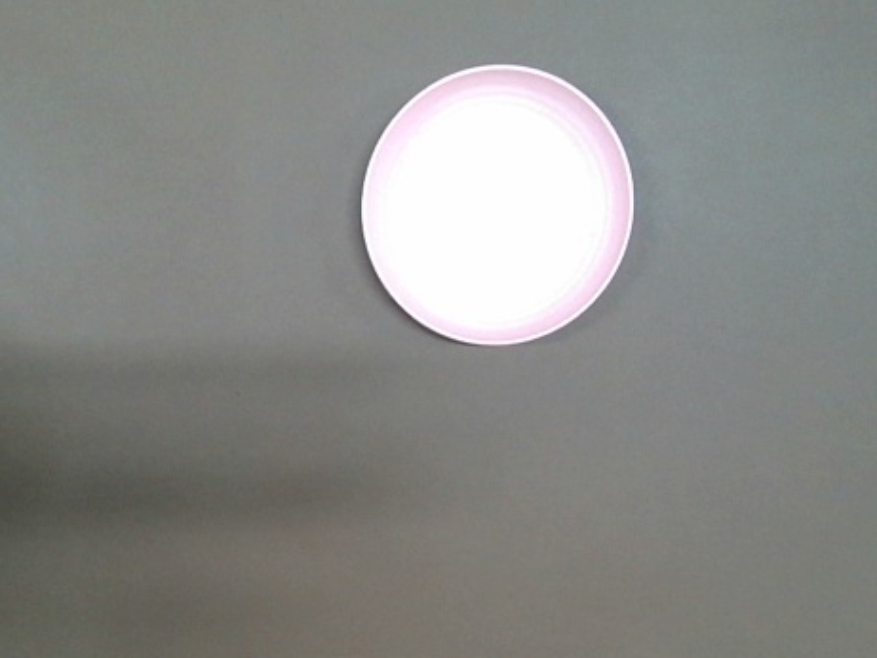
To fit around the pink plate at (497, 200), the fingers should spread 0.20 meters.
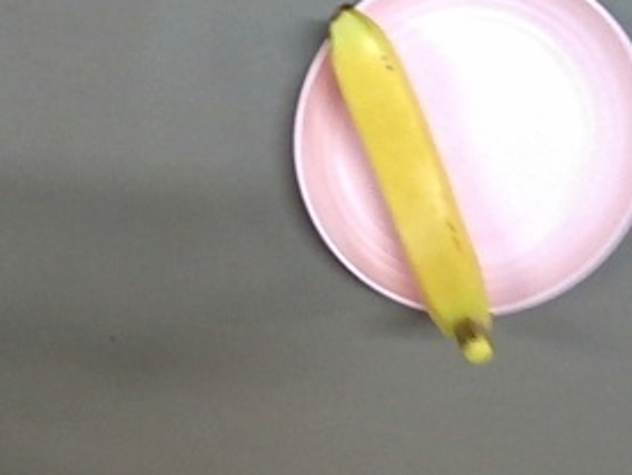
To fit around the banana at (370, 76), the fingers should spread 0.04 meters.
